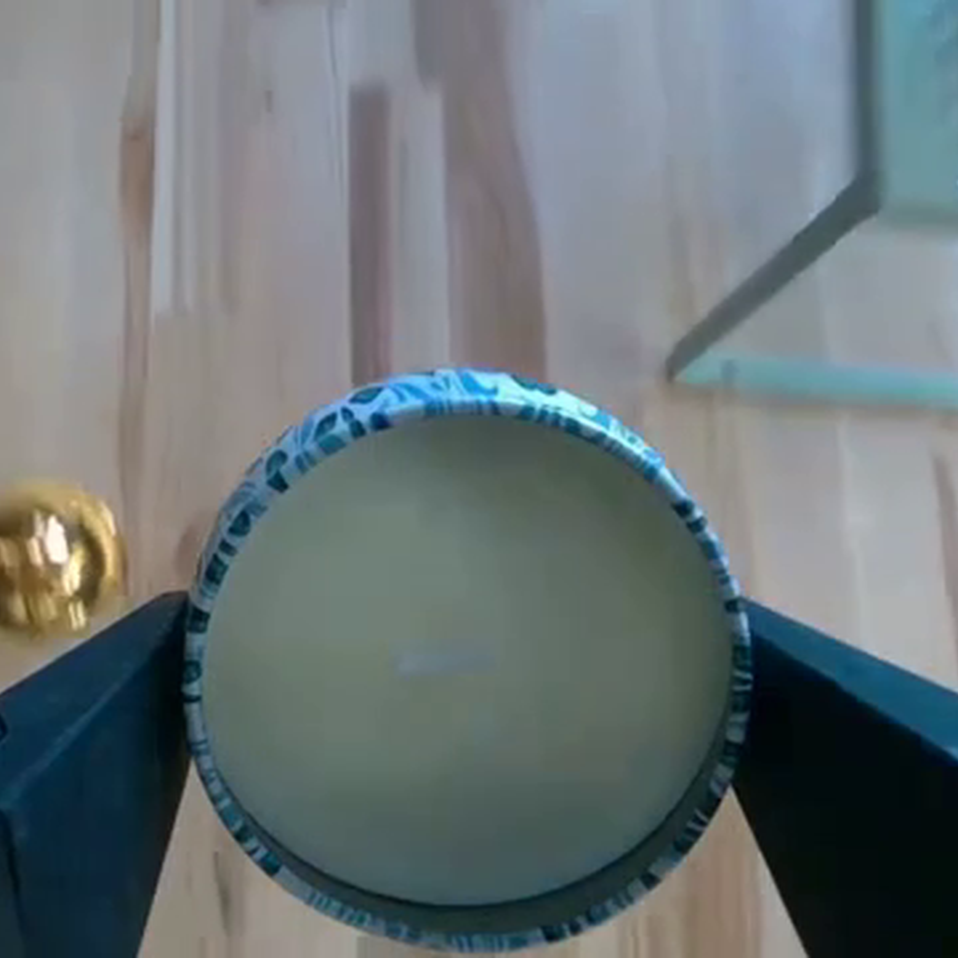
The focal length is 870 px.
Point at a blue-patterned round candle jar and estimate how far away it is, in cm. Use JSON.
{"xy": [469, 637], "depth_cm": 9.3}
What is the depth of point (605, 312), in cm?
39.8
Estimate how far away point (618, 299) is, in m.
0.40
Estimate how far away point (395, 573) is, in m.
0.09
